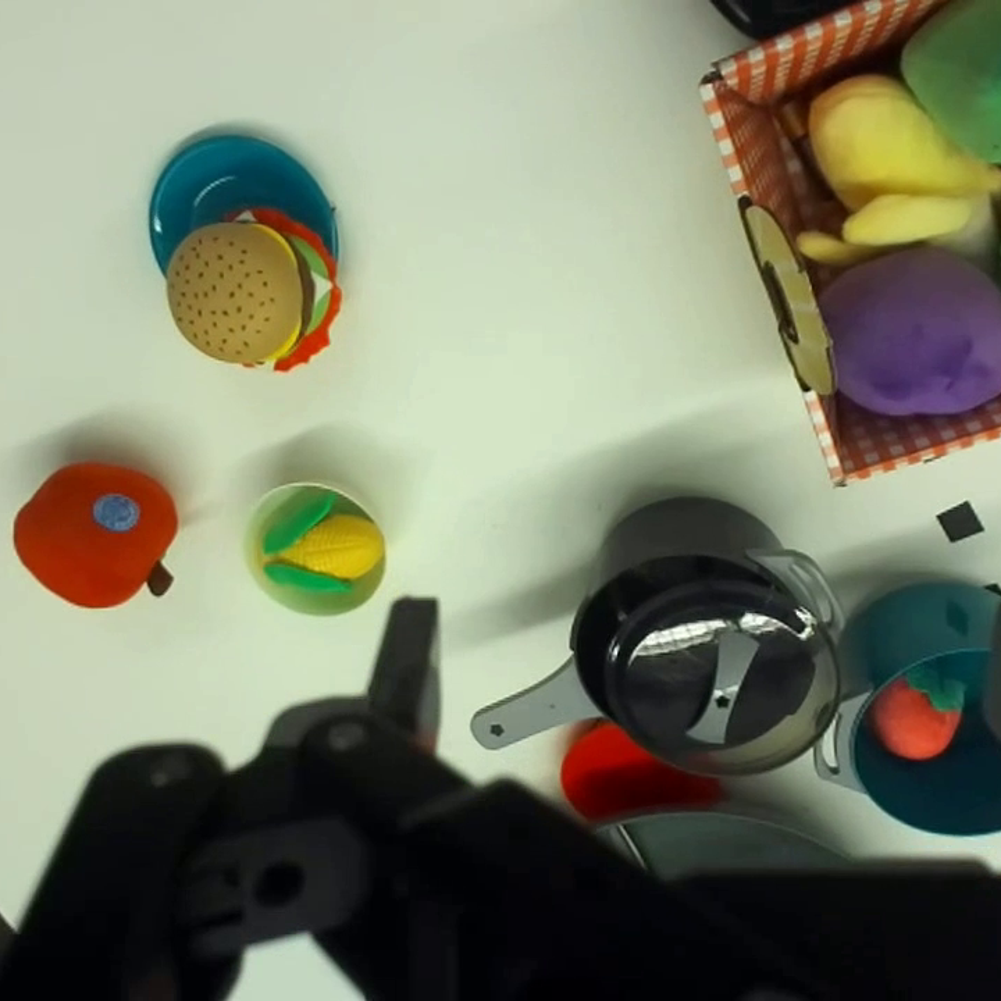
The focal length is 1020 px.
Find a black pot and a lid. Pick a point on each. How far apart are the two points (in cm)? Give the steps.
Black pot: at (681, 537), depth ≈ 49.4 cm
Lid: at (674, 695), depth ≈ 49.6 cm
Difference in the image plane ≈ 7.7 cm
Depth difference = 49.6 − 49.4 = 0.2 cm
Total distance = √(difference in the image plane² + depth difference²) = √(7.7² + 0.2²) = 7.7 cm
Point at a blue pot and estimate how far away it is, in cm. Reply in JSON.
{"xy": [954, 784], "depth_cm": 55.4}
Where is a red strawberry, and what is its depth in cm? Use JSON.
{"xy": [912, 719], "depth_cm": 53.9}
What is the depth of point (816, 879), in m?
0.096
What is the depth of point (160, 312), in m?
0.553
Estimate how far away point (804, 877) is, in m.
0.096
